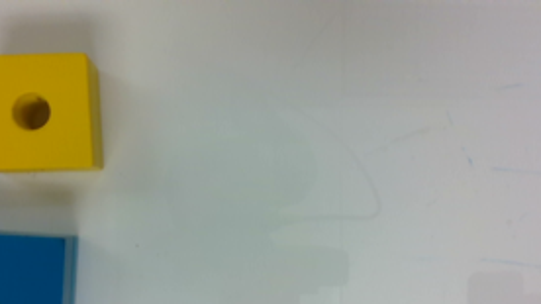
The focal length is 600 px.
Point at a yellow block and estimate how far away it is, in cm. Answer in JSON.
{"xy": [36, 101], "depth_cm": 27.7}
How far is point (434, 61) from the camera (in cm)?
30.2
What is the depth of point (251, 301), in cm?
30.1
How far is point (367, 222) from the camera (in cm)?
30.3
